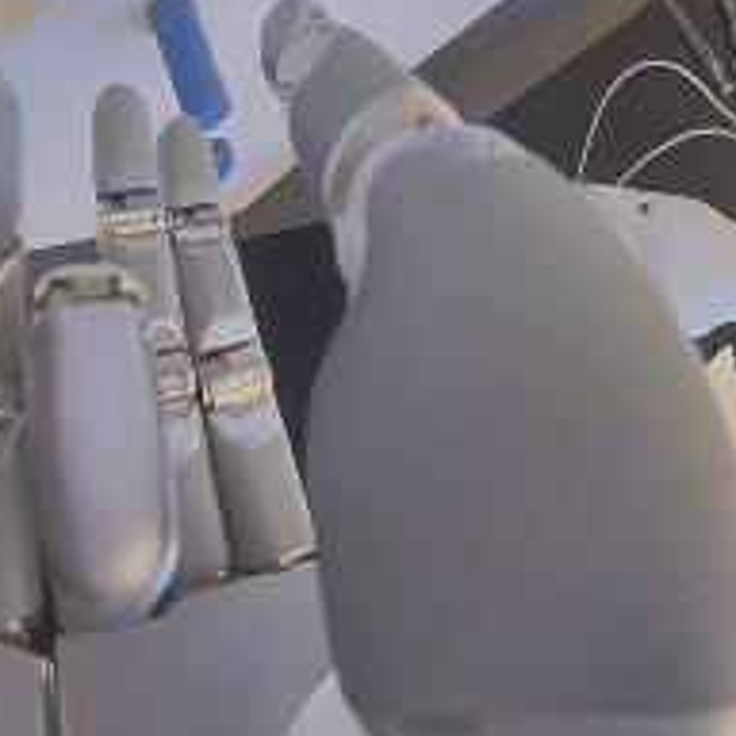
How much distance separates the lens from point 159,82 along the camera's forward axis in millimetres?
202

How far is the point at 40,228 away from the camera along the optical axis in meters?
0.265

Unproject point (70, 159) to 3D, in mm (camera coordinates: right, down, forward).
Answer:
(-147, -79, 218)

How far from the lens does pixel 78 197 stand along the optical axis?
0.263m

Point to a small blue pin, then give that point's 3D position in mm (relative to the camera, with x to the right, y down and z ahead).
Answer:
(185, 51), at (-59, -81, 146)

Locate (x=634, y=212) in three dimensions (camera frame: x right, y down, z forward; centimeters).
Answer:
(22.7, -9.7, 39.7)

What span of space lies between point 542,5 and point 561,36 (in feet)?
0.439

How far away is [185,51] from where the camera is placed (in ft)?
0.480

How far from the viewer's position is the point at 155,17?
148mm

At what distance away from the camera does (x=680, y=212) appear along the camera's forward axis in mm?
402

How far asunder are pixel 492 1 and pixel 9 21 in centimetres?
30.8

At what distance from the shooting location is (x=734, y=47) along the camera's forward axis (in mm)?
583

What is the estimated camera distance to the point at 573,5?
0.417m
